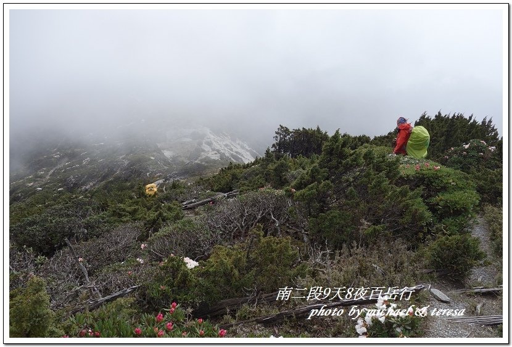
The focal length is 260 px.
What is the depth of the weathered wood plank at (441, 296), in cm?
325.4
